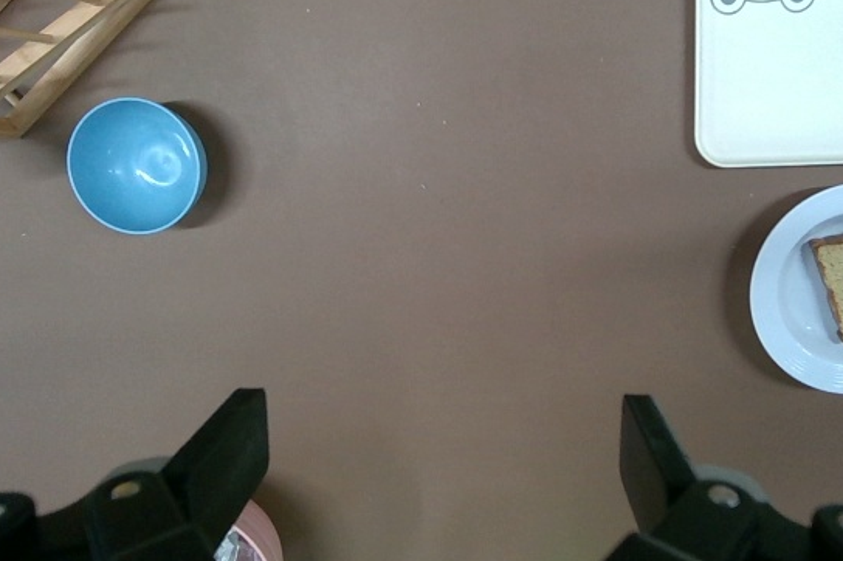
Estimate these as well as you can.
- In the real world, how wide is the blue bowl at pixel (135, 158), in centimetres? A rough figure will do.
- ~13 cm
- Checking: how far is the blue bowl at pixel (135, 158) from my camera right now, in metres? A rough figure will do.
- ~0.62 m
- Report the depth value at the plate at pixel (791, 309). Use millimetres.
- ~622 mm
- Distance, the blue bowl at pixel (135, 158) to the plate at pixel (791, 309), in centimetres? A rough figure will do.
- ~70 cm
